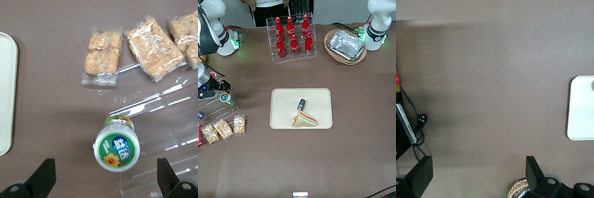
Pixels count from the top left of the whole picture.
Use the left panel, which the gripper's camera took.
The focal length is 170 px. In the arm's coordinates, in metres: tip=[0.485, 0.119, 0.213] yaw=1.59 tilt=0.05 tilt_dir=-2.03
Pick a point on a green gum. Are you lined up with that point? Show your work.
Green gum: pixel (117, 148)
Where the gripper would land: (112, 141)
Offset right in the image ≈ 0.005 m
Offset up in the image ≈ -0.008 m
Image right, in the arm's axes = (cos(yaw), sin(yaw)) = (cos(1.59), sin(1.59)) = (-0.019, 1.000)
Image up, in the arm's axes = (-sin(yaw), cos(yaw)) = (-1.000, -0.019)
Move = offset right × image right + offset up × image up = 0.005 × (-0.019, 1.000) + (-0.008) × (-1.000, -0.019) = (0.008, 0.005) m
Goal = tip + move = (0.485, 0.119) + (0.008, 0.005) = (0.493, 0.124) m
Length of the move = √(0.008² + 0.005²) = 0.009 m
Lined up (within 0.02 m)? 0.009 < 0.02, so yes
